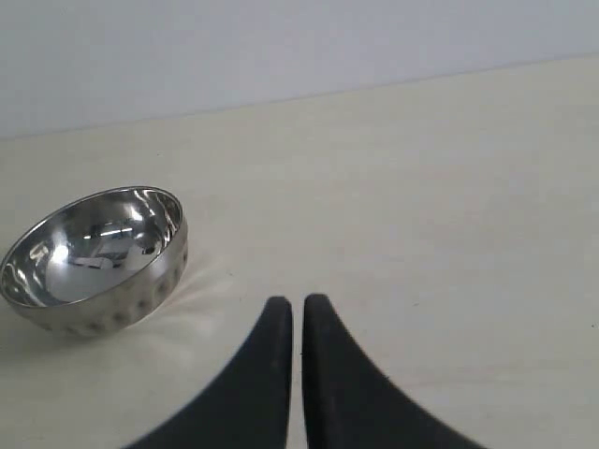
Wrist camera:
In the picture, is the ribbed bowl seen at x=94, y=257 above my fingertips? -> Yes
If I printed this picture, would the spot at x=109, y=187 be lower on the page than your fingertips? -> No
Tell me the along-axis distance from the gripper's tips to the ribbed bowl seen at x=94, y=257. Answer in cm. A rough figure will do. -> 28 centimeters
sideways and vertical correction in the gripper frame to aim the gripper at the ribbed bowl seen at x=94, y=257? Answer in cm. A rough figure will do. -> Left: 18 centimeters and down: 12 centimeters
